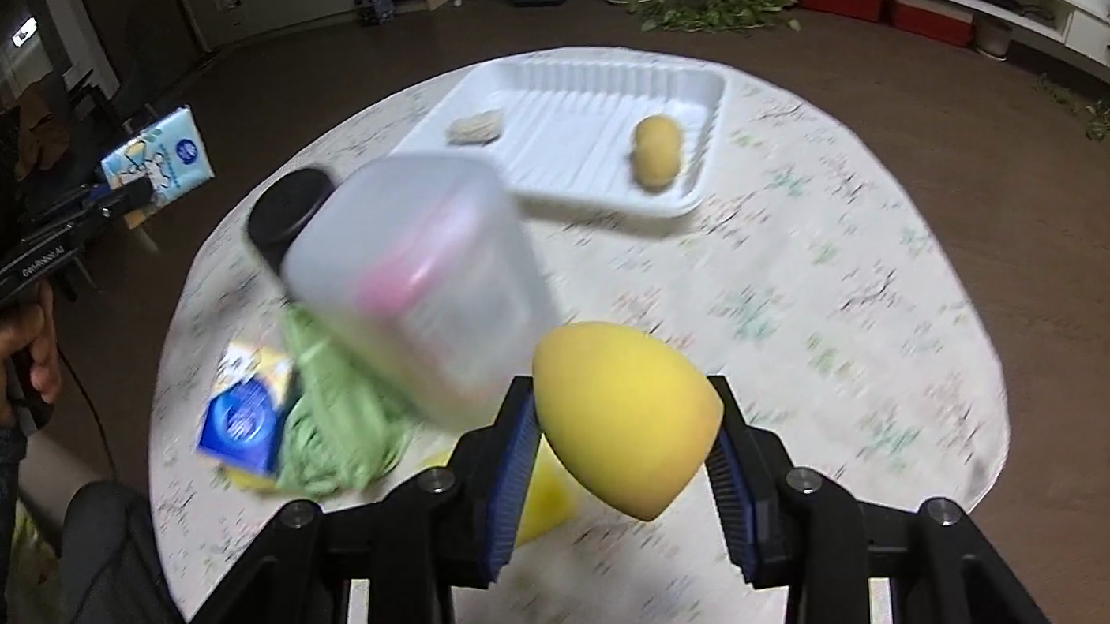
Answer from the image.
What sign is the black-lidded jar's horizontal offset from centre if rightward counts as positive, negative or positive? negative
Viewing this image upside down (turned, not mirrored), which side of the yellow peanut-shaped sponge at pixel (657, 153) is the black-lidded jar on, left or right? right
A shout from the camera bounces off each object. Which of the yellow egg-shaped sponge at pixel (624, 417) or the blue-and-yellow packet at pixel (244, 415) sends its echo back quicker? the yellow egg-shaped sponge
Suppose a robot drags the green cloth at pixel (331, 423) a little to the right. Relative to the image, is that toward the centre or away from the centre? toward the centre
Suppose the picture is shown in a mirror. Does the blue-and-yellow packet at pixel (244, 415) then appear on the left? no
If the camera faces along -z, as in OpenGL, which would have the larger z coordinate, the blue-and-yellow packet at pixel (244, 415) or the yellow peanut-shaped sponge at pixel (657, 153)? the blue-and-yellow packet
